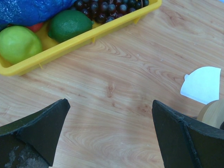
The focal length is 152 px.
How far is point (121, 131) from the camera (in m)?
0.322
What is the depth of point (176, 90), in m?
0.377
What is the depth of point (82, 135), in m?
0.303
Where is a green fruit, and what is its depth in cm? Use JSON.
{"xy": [18, 44], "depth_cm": 24.6}
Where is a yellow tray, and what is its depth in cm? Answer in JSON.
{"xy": [64, 45], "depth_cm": 27.2}
